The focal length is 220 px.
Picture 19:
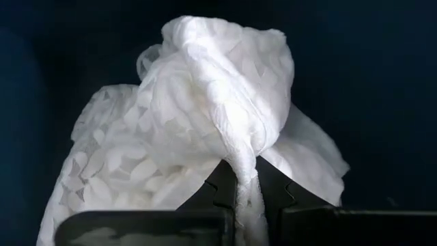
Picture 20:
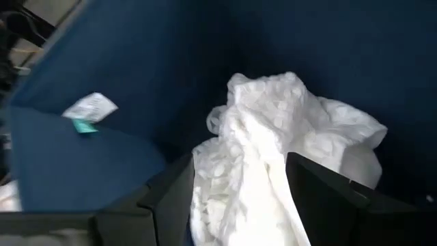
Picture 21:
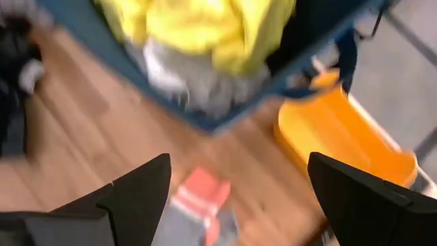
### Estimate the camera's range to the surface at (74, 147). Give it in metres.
0.376

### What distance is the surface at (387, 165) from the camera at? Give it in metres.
0.372

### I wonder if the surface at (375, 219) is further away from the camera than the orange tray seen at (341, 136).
No

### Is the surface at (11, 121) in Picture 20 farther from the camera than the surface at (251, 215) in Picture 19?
Yes

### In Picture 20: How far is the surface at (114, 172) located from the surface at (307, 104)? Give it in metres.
0.244

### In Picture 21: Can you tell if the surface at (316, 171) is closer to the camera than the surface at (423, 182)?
Yes

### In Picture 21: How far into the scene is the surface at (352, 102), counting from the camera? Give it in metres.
0.377

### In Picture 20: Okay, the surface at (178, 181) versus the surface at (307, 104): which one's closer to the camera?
surface at (178, 181)

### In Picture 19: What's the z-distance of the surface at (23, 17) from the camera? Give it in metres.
0.191

